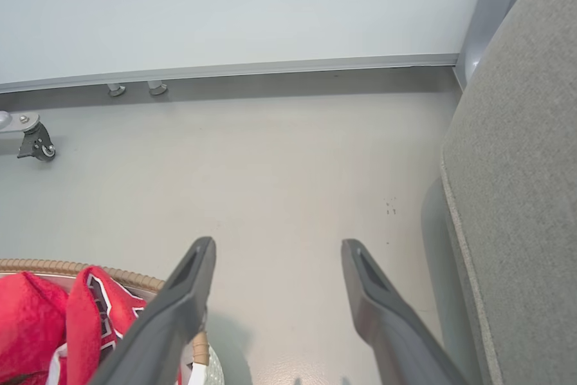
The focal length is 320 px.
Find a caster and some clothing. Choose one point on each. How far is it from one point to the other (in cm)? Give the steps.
Caster: pixel (36, 145), depth: about 54.1 cm
Clothing: pixel (38, 332), depth: about 24.6 cm
Offset in the image plane: about 30.9 cm
Depth offset = 54.1 - 24.6 = 29.5 cm
Total distance = sqrt(offset in the image plane^2 + depth offset^2) = sqrt(30.9^2 + 29.5^2) = 42.7 cm
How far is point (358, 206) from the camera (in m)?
0.434
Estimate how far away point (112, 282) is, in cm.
22.7
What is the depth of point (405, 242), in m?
0.396
